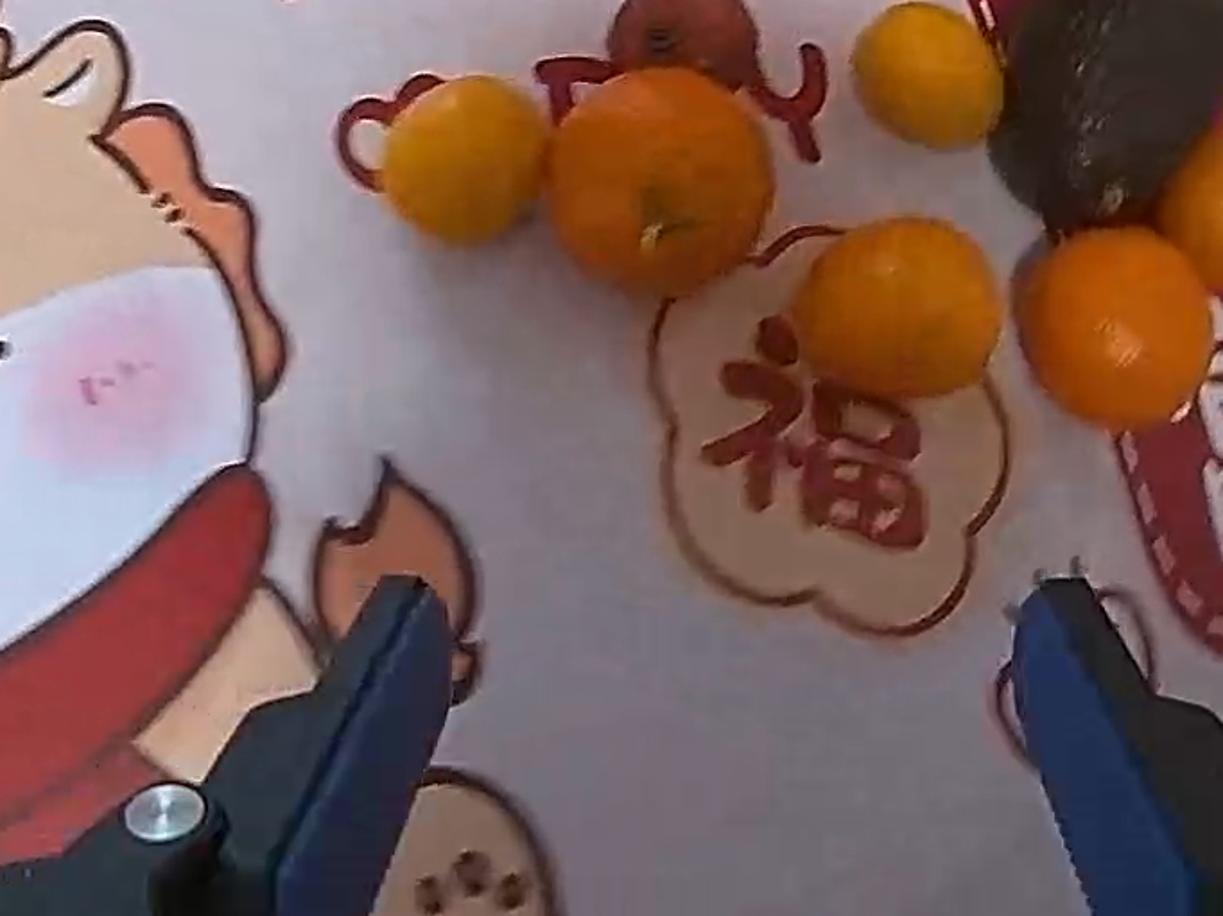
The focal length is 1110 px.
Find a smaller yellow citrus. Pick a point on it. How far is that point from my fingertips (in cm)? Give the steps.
Where the fingertips would meet: pixel (714, 608), depth ≈ 13.1 cm
Smaller yellow citrus: pixel (459, 178), depth ≈ 20.7 cm
Forward = object depth - fingertip depth = 20.7 - 13.1 = 7.6 cm
Right of the fingertips ≈ -4.9 cm
Down from the fingertips ≈ -6.2 cm
Straight-line distance = √(forward² + right² + down²) = √(7.6² + (-4.9)² + (-6.2)²) = 11.0 cm
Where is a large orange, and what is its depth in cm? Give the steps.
Pixel: (659, 169)
Edge pixels: (564, 244), (753, 118)
Span in the image = √((753 - 564)² + (244 - 118)²) = 227 px
True span ≈ 4.4 cm
Depth = focal length × true span / span in the image = 1110 × 4.4 / 227 = 21.5 cm
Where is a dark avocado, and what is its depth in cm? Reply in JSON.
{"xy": [1128, 31], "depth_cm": 22.9}
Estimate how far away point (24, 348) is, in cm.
19.9
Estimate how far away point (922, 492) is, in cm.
23.6
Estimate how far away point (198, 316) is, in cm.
21.1
